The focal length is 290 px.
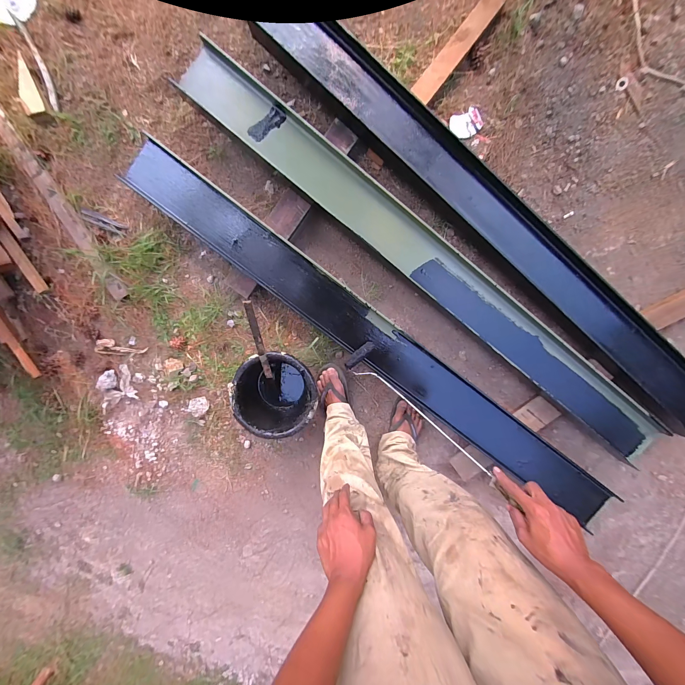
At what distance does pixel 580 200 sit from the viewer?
930mm

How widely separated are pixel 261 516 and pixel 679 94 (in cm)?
196.1

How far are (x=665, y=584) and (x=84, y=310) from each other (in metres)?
2.33

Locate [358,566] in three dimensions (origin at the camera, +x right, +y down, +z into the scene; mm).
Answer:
(26, 356, 461)

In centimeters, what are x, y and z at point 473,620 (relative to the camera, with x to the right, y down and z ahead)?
(19.8, 42.0, 43.7)

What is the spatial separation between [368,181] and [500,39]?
643mm

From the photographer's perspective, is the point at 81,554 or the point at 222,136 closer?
the point at 222,136

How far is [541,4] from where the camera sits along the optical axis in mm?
870

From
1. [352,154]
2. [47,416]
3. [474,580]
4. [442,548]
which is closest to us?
[474,580]

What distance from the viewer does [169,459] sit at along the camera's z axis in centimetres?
103.2

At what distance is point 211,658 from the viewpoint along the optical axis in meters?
1.15

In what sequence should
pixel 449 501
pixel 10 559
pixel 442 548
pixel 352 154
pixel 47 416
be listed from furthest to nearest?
pixel 10 559 → pixel 47 416 → pixel 352 154 → pixel 449 501 → pixel 442 548

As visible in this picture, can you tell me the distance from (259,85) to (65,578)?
1.84 m

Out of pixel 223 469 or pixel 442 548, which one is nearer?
pixel 442 548

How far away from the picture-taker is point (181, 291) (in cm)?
96.2

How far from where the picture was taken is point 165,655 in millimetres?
1138

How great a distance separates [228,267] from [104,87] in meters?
0.68

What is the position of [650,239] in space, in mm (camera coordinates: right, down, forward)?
(1007, -336, 944)

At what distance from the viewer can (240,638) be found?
114.2cm

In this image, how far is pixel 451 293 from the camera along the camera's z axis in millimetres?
900

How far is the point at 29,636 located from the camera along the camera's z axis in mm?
1129

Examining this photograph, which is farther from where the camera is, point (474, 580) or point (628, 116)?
point (628, 116)

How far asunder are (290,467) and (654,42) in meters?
1.76
